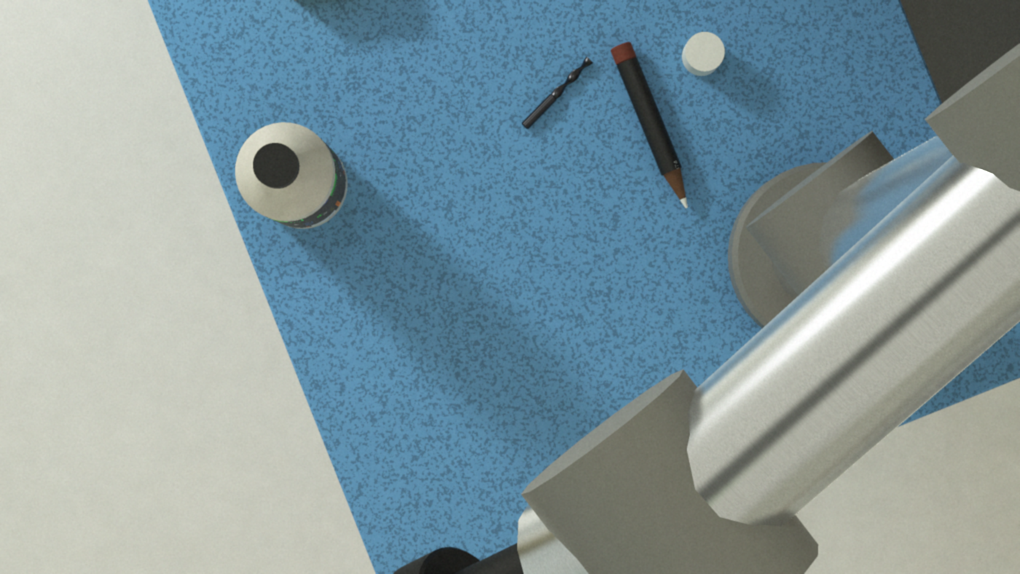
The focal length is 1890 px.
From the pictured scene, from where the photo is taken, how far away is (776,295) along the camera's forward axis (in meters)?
1.392

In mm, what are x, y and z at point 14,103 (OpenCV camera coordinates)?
(-606, -224, 2310)

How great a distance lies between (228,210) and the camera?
7.569 feet

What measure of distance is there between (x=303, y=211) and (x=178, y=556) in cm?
109.0

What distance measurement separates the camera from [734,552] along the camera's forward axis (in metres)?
0.924

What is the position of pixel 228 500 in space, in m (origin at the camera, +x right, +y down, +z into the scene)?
(-0.342, 0.259, 2.299)

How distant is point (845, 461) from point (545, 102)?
564 mm

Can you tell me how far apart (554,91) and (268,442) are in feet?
3.257

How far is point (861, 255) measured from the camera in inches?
35.72

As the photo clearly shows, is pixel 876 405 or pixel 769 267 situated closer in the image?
pixel 876 405

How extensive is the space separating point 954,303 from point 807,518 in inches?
57.16

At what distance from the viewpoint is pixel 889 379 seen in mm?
897

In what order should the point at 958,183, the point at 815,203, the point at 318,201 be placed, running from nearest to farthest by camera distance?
1. the point at 958,183
2. the point at 815,203
3. the point at 318,201

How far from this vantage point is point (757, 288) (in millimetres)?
1392

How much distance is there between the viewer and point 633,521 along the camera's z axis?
0.924m

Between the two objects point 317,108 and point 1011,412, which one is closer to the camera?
point 317,108

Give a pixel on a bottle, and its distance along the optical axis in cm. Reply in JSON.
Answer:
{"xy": [291, 175], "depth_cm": 126.4}

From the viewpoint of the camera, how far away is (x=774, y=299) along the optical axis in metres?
1.392
